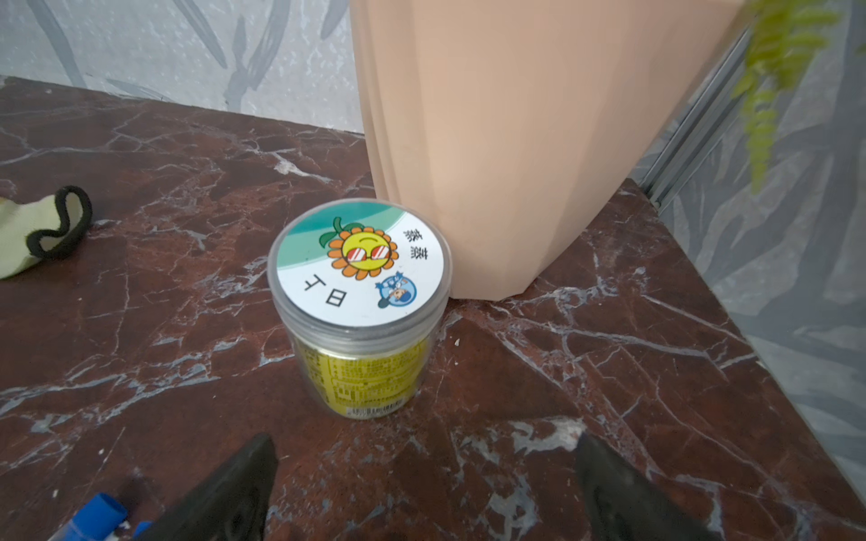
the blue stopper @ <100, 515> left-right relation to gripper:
Left.
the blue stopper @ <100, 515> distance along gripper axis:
0.008 m.
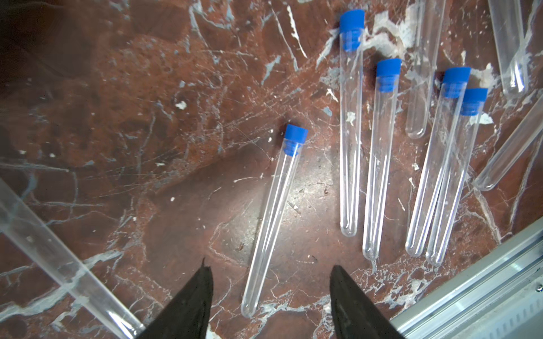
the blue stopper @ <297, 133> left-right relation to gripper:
Right.
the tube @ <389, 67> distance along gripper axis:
0.090 m.
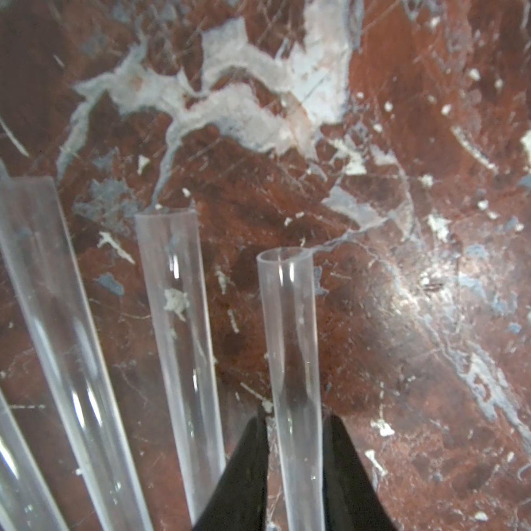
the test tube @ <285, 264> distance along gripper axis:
0.017 m.
